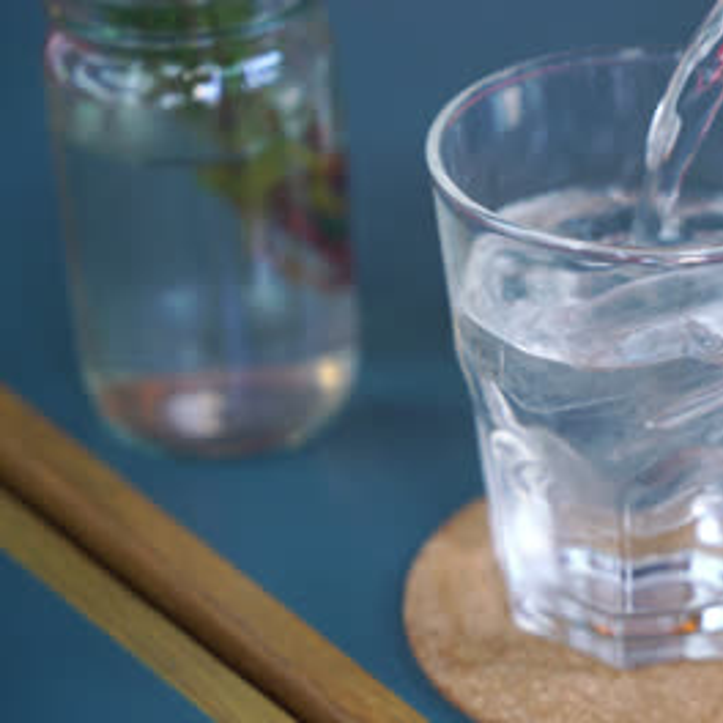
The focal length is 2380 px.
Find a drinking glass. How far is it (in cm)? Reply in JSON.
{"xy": [653, 346], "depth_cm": 43.8}
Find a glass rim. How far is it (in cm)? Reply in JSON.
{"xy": [650, 250], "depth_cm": 41.4}
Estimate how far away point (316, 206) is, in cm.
54.3
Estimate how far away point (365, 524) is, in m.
0.53
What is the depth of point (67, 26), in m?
0.51
